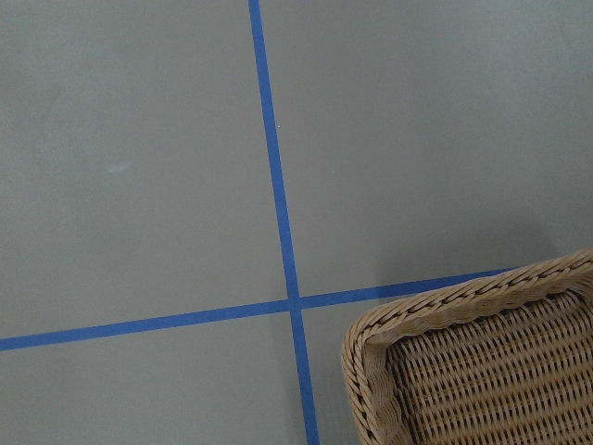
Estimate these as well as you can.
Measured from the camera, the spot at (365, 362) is 31.0cm away.
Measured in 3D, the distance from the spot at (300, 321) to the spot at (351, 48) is 25.6cm.
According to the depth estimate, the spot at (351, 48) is 40.5cm from the camera.
